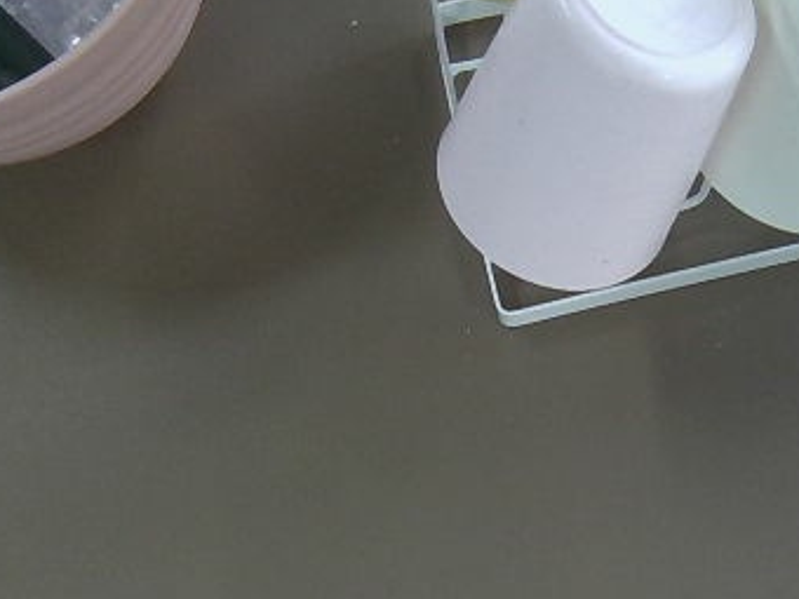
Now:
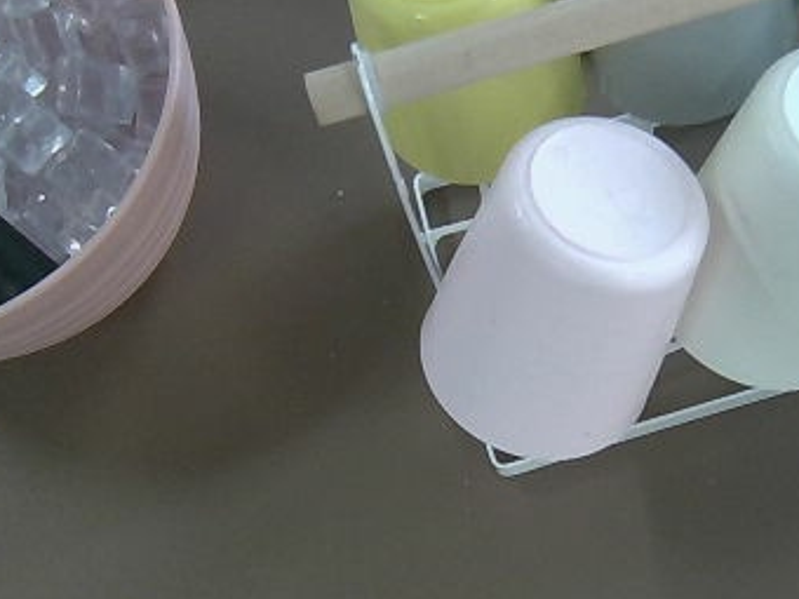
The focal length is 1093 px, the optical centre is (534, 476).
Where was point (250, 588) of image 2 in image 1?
[240, 422]
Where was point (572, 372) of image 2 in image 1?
[599, 184]
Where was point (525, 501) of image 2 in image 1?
[527, 353]
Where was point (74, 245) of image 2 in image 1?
[74, 40]
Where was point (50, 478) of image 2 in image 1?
[36, 297]
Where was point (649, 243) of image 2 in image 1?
[694, 42]
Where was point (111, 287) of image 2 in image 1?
[112, 92]
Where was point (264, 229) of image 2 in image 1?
[272, 54]
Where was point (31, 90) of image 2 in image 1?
out of view
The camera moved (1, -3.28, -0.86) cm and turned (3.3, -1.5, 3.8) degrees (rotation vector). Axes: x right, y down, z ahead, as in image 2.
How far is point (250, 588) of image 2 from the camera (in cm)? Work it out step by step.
Match in image 1: (240, 422)
Lens distortion: small
With the camera's turn undone = (240, 422) rotated by (-3.3, 1.5, -3.8) degrees = (270, 504)
Parallax in y = 504 - 588 = -84 px
Pixels from centre = 504 - 476 = 28 px
Depth = (focal length × move down - pixels from centre × move ahead) / parallax = (1093 × (-3.28) - 28 × (-0.86)) / (-84) = (-3585.04 - (-24.08)) / (-84) = -3560.96 / (-84) = 42.4 cm
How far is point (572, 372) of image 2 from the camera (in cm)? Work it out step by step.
Match in image 1: (599, 184)
Lens distortion: small
With the camera's turn undone = (599, 184) rotated by (-3.3, 1.5, -3.8) degrees = (609, 245)
Parallax in y = 245 - 372 = -127 px
Pixels from centre = 245 - 476 = -231 px
Depth = (focal length × move down - pixels from centre × move ahead) / parallax = (1093 × (-3.28) - (-231) × (-0.86)) / (-127) = (-3585.04 - 198.66) / (-127) = -3783.7 / (-127) = 29.8 cm
